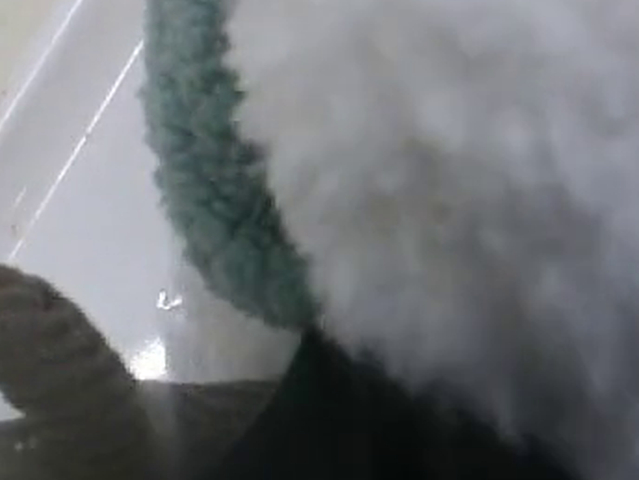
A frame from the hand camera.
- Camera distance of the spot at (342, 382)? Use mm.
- approximately 97mm
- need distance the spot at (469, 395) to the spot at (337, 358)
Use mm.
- approximately 18mm
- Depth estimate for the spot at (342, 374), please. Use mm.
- approximately 98mm
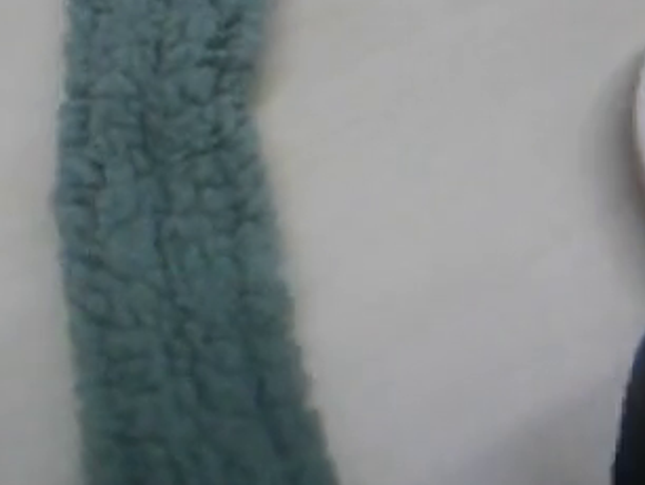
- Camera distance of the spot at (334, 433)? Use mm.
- approximately 161mm
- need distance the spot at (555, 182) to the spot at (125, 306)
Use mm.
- approximately 71mm
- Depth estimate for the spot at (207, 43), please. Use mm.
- approximately 167mm
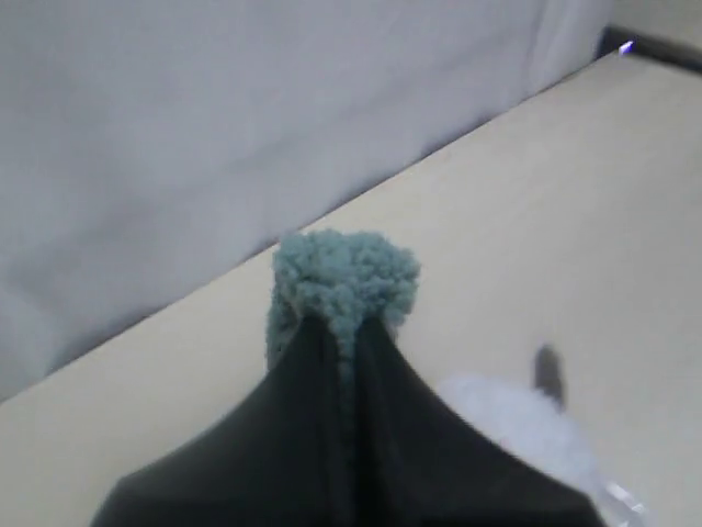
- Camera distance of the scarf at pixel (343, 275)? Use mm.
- approximately 126mm
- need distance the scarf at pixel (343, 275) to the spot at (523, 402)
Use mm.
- approximately 184mm
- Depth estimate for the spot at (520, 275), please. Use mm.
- approximately 570mm
